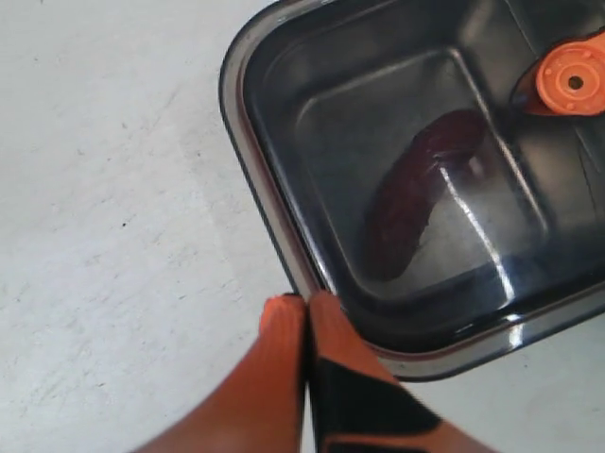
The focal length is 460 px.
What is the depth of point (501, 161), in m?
0.237
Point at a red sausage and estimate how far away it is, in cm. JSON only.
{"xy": [410, 189], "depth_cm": 22.5}
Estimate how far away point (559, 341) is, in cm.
22.4
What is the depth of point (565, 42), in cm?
18.3
